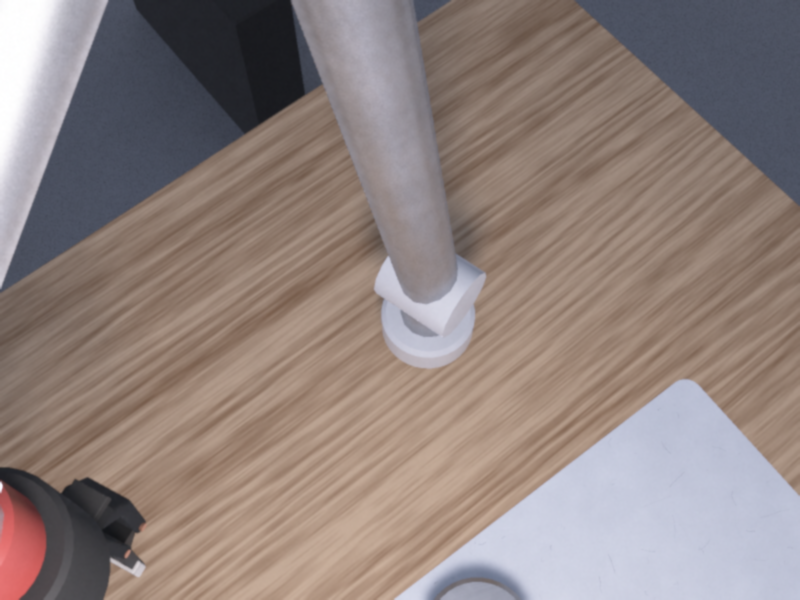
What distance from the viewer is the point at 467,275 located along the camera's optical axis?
756mm

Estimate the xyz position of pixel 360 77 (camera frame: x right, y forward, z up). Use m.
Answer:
(-0.016, 0.405, 0.092)

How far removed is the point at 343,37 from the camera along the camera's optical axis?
1.228 feet

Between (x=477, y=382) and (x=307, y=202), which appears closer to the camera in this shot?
(x=477, y=382)

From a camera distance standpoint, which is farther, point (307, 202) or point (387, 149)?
point (307, 202)

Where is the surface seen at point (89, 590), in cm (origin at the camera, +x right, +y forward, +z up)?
(-13.2, 41.7, -12.3)

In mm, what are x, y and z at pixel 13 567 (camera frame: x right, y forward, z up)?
(-141, 359, -98)

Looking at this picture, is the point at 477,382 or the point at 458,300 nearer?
the point at 458,300

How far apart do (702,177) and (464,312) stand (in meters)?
0.299

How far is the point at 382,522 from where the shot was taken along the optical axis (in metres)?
0.802

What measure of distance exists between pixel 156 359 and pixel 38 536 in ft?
1.593

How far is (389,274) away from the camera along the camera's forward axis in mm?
763

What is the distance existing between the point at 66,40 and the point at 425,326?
59.3 centimetres

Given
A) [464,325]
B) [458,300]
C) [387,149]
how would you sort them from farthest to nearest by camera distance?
[464,325], [458,300], [387,149]

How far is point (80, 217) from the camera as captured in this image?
1964 mm

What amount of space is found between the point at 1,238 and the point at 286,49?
1.586 meters

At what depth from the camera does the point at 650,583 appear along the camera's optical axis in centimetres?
78.2

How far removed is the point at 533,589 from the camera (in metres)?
0.780

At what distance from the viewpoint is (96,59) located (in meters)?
2.118

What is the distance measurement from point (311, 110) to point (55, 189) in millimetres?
1198

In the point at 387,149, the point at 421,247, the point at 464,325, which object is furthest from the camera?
the point at 464,325

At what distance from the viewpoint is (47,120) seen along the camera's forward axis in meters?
0.238

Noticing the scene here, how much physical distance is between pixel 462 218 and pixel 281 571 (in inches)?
13.93
